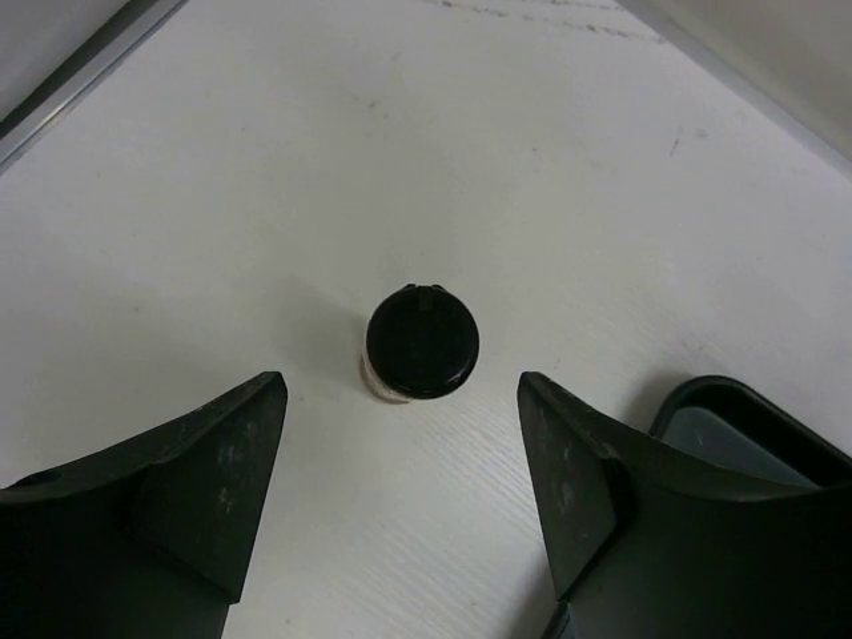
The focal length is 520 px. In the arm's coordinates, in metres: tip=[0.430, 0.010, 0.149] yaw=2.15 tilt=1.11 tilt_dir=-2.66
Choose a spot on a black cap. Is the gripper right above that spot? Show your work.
Black cap: at (422, 342)
Spot straight below the gripper: (384, 395)
Gap right in the image ≈ 0.013 m
Gap up in the image ≈ 0.019 m
Image right, in the arm's axes = (cos(yaw), sin(yaw)) = (cos(2.15), sin(2.15)) = (-0.547, 0.837)
Image up, in the arm's axes = (-sin(yaw), cos(yaw)) = (-0.837, -0.547)
Move = gap right * image right + gap up * image up = 0.013 * (-0.547, 0.837) + 0.019 * (-0.837, -0.547) = (-0.023, 0.000) m
Goal = tip + move = (0.430, 0.010) + (-0.023, 0.000) = (0.407, 0.010) m
Distance to move = sqrt((-0.023)^2 + 0.000^2) = 0.023 m
Lined up (within 0.02 m)? 0.023 >= 0.02, so no
